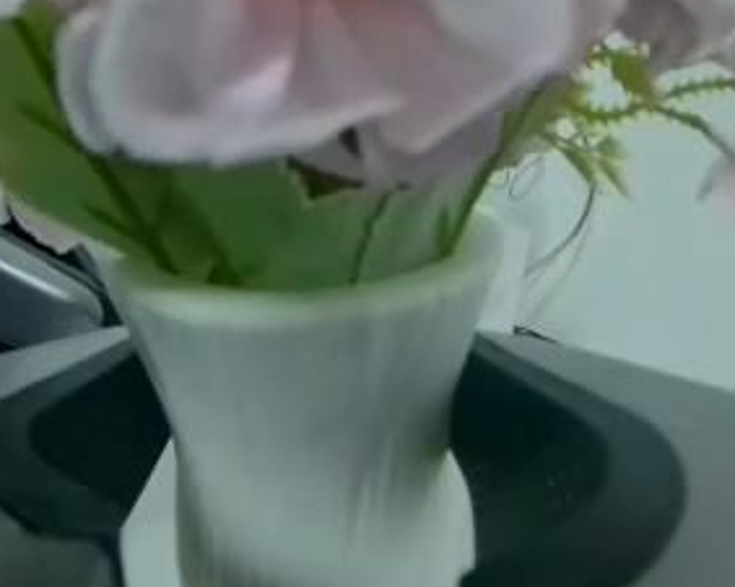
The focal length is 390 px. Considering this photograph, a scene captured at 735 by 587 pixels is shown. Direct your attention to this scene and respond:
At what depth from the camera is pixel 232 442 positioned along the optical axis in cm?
7.5

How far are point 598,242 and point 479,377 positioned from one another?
50.8 centimetres

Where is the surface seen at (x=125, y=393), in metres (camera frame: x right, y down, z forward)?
(-0.047, 0.023, 0.075)

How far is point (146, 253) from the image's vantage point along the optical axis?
0.058 m

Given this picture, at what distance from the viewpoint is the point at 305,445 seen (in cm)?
7.4

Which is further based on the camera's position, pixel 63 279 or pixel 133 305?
pixel 63 279

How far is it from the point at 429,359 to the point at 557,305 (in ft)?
1.852

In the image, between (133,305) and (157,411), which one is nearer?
(133,305)

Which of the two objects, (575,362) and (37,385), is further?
(575,362)

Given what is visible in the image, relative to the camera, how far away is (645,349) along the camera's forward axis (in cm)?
47.1

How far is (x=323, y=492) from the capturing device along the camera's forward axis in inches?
3.31

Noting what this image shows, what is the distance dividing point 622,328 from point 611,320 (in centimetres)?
1.7

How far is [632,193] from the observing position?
0.448 m

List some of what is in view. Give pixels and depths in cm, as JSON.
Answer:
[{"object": "white ribbed vase", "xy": [310, 502], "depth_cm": 8.5}]

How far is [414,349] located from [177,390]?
4.2 centimetres

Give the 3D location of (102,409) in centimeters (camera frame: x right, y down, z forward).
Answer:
(-4.8, 2.5, 6.8)

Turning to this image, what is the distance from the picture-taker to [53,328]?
10.1 centimetres

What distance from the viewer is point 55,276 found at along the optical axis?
9.7 centimetres
